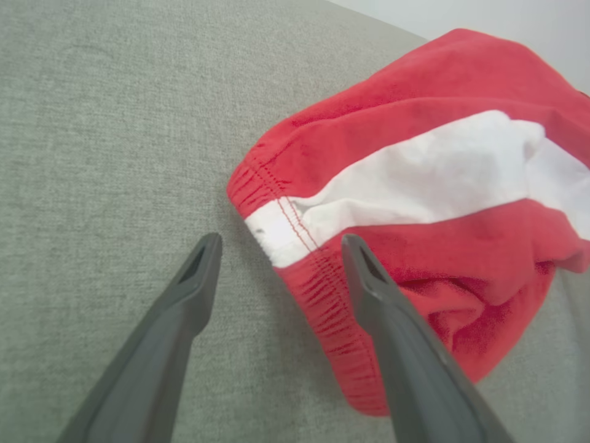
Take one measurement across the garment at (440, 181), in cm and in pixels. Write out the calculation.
Actual size ≈ 13.9 cm
Edge pixels: (376, 73), (525, 326)
Size in the image = √((525 - 376)² + (326 - 73)²) = 294 px
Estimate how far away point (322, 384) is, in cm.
11.6
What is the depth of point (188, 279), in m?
0.086
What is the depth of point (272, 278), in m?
0.127
